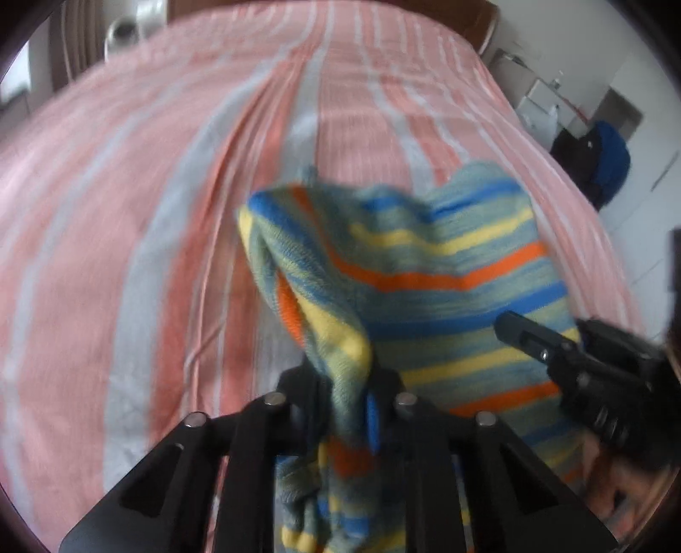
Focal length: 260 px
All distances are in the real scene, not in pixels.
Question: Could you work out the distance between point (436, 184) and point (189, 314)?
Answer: 8.1 inches

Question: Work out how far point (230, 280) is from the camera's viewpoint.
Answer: 4.6 inches

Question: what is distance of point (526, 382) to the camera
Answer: 4.4 inches

